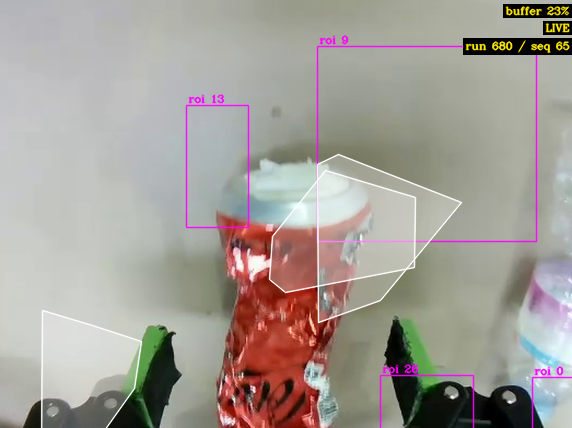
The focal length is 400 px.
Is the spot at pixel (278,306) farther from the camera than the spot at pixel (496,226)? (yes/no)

No.

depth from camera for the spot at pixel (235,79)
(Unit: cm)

14.8 cm.

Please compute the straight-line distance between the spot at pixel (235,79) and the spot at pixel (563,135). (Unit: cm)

15.4 cm.

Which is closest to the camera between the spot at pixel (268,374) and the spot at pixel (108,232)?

The spot at pixel (268,374).

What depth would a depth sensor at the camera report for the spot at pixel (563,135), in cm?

15.6 cm.

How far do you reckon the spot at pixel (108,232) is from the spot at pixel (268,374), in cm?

9.4 cm.

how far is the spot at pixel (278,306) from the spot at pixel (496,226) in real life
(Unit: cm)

11.2 cm.

